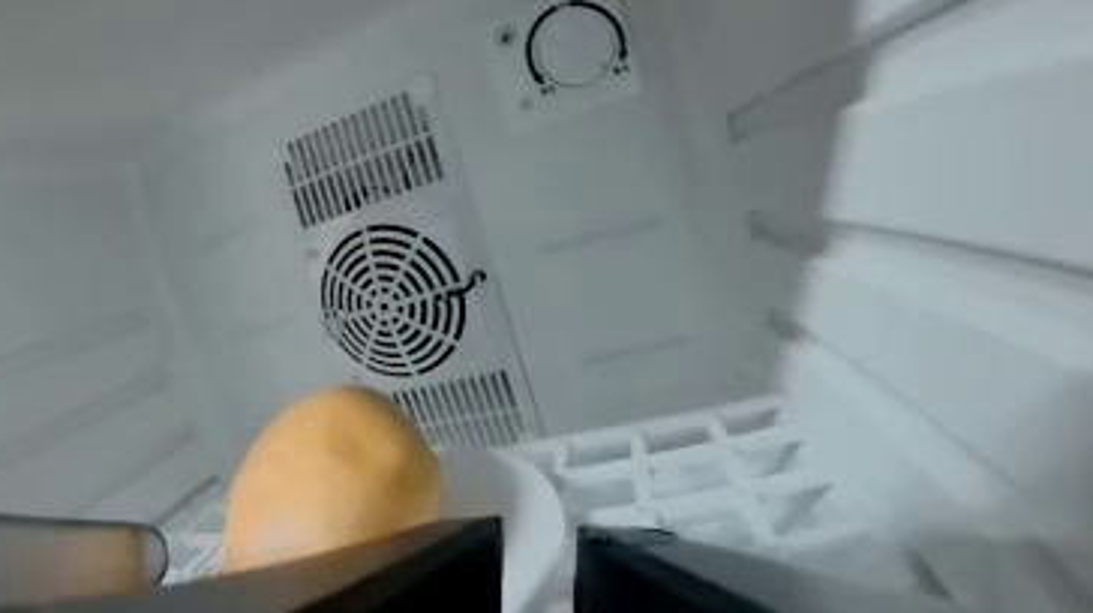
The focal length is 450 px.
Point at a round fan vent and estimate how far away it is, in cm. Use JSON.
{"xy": [391, 286], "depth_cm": 21.5}
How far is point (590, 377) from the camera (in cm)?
22.3
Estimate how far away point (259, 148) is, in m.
0.217
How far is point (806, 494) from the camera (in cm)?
13.0
